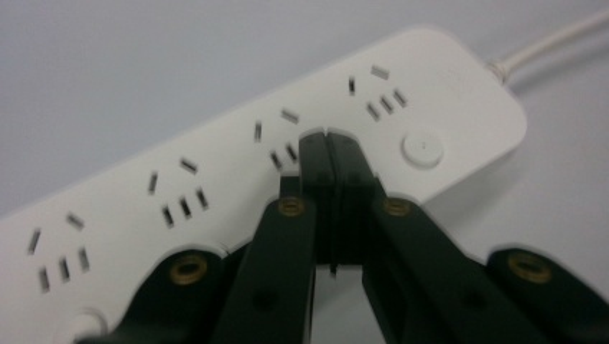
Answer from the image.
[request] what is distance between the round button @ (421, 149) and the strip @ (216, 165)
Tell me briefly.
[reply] 3.0 inches
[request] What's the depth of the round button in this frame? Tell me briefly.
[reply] Estimated at 4.5 inches.
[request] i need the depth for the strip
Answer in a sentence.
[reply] I'd say 4.5 inches.
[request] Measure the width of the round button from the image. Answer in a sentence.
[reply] My estimate is 0.6 inches.
